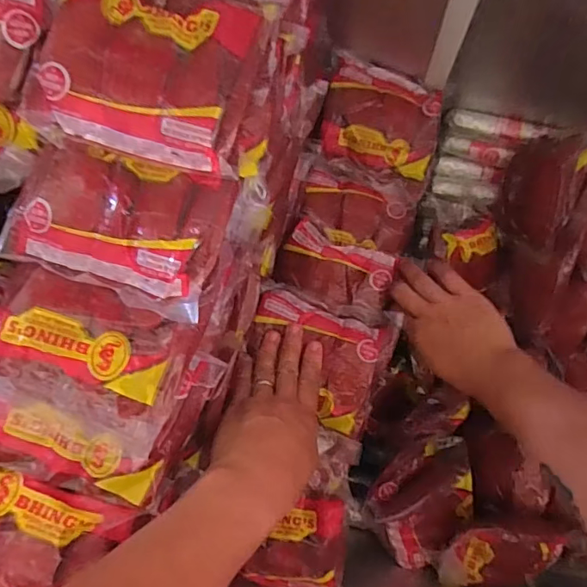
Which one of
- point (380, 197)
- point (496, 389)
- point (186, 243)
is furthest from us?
point (380, 197)

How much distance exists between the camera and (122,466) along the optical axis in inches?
12.36

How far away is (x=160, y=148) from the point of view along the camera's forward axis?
0.303m

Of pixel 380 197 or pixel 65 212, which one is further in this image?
pixel 380 197

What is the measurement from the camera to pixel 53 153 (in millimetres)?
316

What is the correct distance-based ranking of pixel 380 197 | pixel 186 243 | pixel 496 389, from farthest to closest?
pixel 380 197 > pixel 496 389 > pixel 186 243

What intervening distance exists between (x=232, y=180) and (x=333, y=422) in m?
0.236

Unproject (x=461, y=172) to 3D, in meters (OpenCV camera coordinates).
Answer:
(0.199, -0.143, 0.579)

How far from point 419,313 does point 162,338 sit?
237mm

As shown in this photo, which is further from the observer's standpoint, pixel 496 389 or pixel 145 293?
pixel 496 389

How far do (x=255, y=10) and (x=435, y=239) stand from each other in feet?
0.953

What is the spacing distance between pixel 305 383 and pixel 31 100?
28.1 cm

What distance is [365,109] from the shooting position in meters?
0.506

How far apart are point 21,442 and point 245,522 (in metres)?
0.154

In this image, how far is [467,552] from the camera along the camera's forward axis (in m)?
0.483

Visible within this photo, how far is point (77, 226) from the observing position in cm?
31.3

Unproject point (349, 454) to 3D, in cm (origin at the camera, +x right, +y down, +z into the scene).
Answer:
(4.9, 14.0, 42.5)

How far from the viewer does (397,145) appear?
509 millimetres

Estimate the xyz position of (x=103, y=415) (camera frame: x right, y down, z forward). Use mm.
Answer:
(-120, 77, 311)

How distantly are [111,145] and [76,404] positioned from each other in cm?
16.4

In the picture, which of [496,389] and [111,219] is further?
[496,389]

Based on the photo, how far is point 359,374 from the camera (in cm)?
43.2

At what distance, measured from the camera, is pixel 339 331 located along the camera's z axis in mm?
442
